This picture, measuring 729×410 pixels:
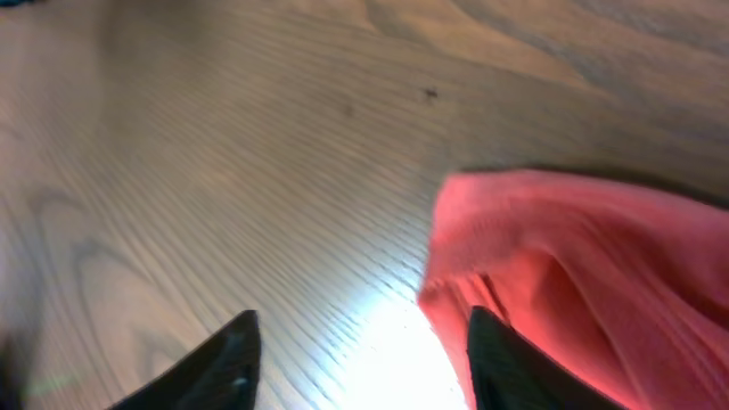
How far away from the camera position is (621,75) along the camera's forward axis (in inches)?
4.53

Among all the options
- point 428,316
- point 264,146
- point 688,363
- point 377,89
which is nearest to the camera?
point 688,363

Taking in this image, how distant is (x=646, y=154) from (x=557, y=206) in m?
0.029

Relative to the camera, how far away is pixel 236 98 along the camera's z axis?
0.673ft

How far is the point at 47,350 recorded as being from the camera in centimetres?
29.5

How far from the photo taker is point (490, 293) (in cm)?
12.8

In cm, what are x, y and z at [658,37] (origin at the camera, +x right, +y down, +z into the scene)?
(9.0, -5.0, 11.1)

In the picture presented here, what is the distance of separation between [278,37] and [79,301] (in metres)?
0.248

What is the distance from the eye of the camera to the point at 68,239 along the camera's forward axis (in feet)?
0.959

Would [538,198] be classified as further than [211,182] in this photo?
No

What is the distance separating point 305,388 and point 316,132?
11.7 centimetres

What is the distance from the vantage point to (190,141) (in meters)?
0.223

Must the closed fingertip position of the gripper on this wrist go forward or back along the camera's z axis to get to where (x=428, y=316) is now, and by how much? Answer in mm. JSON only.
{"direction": "forward", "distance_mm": 44}

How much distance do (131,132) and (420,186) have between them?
0.722 feet

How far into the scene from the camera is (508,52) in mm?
133

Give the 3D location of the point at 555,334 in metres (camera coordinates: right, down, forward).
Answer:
(0.062, 0.041, 0.116)

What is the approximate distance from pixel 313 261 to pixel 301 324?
0.030m

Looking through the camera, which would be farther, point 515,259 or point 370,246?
point 370,246

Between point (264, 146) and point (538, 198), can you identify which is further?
point (264, 146)

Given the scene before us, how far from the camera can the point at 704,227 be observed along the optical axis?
10.1cm

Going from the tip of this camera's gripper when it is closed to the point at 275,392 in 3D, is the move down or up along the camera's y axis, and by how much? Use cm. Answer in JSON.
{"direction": "down", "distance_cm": 5.5}

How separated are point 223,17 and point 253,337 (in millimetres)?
199

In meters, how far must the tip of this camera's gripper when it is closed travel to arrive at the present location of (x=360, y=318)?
0.061

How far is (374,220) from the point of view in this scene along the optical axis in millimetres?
155

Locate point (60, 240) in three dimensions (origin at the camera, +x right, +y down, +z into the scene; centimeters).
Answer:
(-24.5, 3.1, 29.9)

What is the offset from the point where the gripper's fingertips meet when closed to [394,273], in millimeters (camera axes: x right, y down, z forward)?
(14, -7, 53)

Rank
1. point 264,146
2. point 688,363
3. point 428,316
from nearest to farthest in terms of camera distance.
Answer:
point 688,363 < point 428,316 < point 264,146
